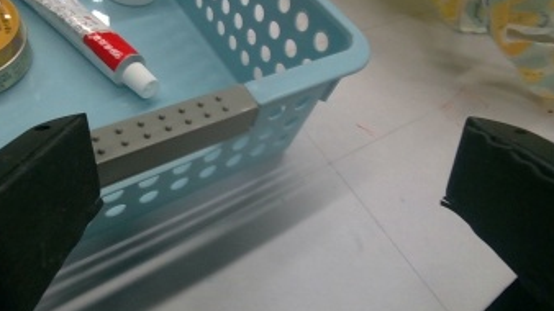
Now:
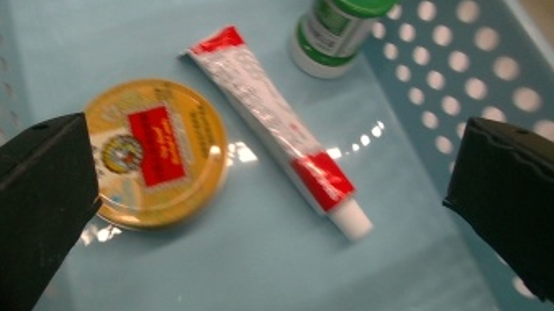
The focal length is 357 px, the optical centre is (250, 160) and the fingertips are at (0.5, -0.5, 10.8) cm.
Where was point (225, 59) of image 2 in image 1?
out of view
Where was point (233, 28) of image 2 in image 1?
out of view
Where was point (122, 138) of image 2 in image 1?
out of view
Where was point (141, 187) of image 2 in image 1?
out of view
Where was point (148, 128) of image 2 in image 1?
out of view
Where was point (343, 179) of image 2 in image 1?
[127, 46]
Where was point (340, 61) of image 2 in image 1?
out of view
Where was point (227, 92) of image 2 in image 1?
[30, 0]
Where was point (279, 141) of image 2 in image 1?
[71, 24]
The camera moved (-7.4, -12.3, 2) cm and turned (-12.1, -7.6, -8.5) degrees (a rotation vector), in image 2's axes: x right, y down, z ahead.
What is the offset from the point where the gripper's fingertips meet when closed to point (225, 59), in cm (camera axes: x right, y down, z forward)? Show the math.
Same point in image 1: out of view, so can't triangulate
Estimated depth ≈ 18.7 cm
Right of the camera = (x - centre x) × depth / focal length = (225 - 250) × 18.7 / 357 = -1.3 cm
Down from the camera = (y - centre y) × depth / focal length = (59 - 160) × 18.7 / 357 = -5.3 cm
From the fingertips = (right, down, depth) - fingertips = (-1.3, -5.3, 18.7) - (0.5, -0.5, 10.8) = (-1.8, -4.8, 7.9) cm
Is that point where the fingertips would close? no
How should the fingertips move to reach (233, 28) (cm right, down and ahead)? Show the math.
Same point in image 1: out of view, so can't triangulate
Estimated depth ≈ 19.7 cm
Right of the camera = (x - centre x) × depth / focal length = (233 - 250) × 19.7 / 357 = -0.9 cm
Down from the camera = (y - centre y) × depth / focal length = (28 - 160) × 19.7 / 357 = -7.3 cm
From the fingertips = (right, down, depth) - fingertips = (-0.9, -7.3, 19.7) - (0.5, -0.5, 10.8) = (-1.4, -6.8, 8.9) cm
Is that point where the fingertips would close? no
